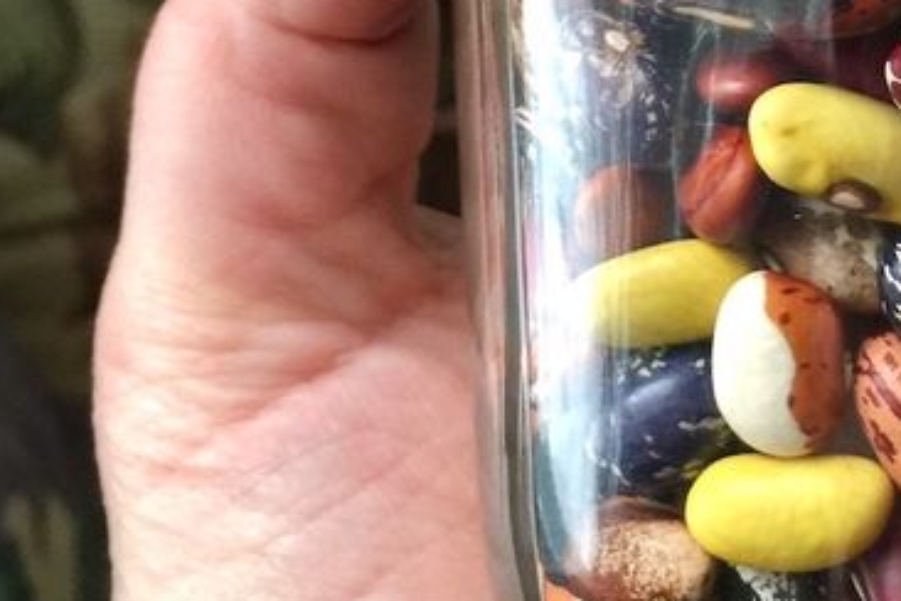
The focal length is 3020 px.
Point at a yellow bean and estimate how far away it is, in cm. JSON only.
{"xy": [788, 508], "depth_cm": 21.1}
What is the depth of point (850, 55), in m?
0.213
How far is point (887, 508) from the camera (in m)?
0.210
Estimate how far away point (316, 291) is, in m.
0.281
